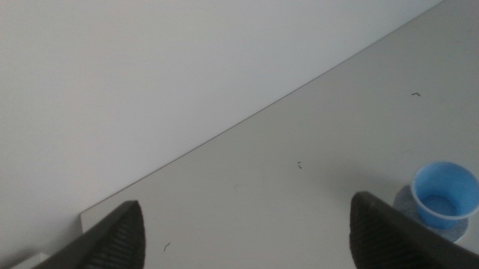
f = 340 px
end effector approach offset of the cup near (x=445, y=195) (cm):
28.7
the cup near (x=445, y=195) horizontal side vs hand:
right
